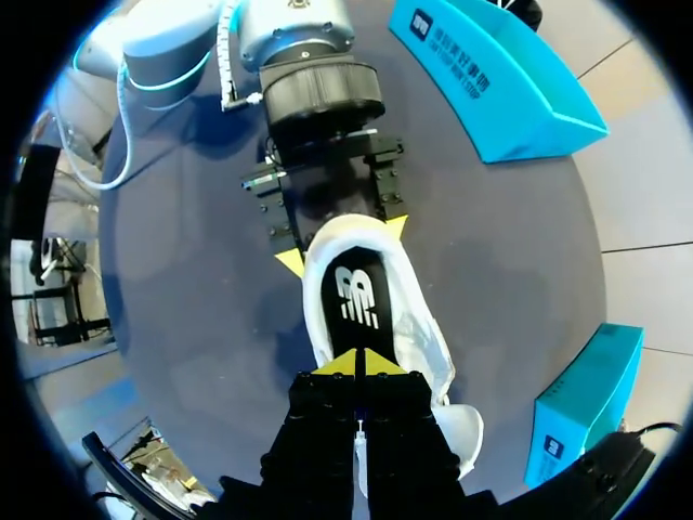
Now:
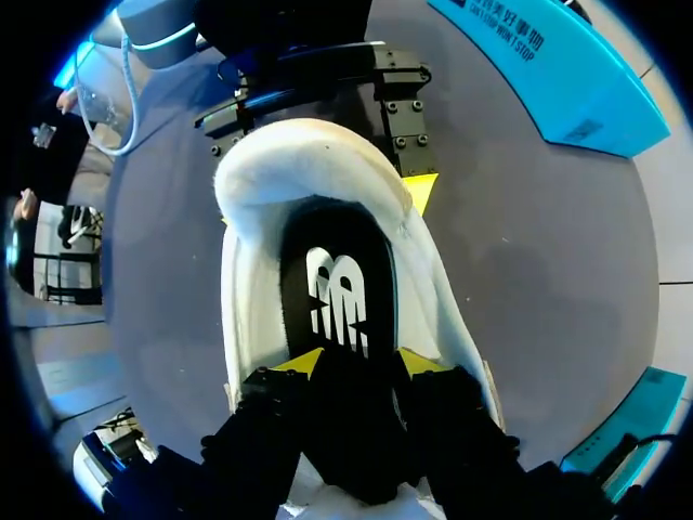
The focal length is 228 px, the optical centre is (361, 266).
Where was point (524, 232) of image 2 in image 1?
[468, 235]
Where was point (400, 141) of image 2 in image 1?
[384, 197]
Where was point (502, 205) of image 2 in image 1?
[451, 218]
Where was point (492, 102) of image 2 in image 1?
[443, 134]
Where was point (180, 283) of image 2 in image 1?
[210, 304]
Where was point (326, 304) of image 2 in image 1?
[350, 300]
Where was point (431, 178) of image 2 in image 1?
[404, 217]
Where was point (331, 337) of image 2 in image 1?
[355, 319]
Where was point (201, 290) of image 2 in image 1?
[234, 307]
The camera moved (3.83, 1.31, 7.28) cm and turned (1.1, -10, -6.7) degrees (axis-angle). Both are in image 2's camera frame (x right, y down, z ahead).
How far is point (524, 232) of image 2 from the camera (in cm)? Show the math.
Same point in image 1: (468, 235)
Lens distortion: too large to triangulate
Estimated depth ~ 15.2 cm
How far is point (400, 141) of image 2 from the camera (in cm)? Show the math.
Same point in image 1: (384, 197)
Lens distortion: too large to triangulate
Estimated depth ~ 10.2 cm
